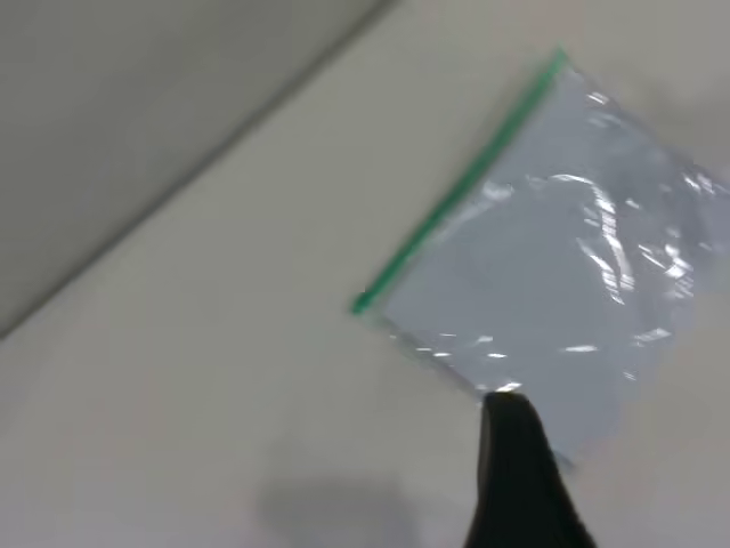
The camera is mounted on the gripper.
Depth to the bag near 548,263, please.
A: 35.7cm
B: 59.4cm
B
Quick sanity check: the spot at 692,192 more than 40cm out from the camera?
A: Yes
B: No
A
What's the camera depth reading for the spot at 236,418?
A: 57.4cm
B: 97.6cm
A
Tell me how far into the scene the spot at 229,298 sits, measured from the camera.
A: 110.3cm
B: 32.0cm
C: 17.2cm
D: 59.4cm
D
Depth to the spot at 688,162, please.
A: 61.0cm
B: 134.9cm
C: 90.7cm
A
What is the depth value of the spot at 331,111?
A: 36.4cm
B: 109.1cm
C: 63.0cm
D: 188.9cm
C
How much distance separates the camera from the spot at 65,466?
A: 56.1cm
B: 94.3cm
A
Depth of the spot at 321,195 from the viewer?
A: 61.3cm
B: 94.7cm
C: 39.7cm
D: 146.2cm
A
